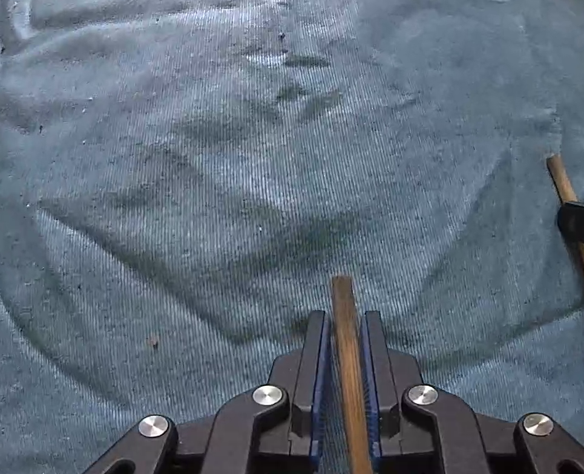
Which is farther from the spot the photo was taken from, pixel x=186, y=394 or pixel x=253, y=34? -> That's pixel x=253, y=34.
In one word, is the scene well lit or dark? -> Well-lit
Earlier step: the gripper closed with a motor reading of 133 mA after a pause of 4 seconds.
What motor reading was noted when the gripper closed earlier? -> 133 mA
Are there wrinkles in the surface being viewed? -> Yes, the surface has several wrinkles and creases.
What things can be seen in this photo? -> Blue cloth, two wooden sticks, black gripper fingers, dark object at right edge
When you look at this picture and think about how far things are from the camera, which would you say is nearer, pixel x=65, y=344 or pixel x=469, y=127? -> Going with pixel x=65, y=344.
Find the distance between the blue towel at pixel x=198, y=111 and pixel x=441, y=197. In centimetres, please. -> Roughly 11.0 cm.
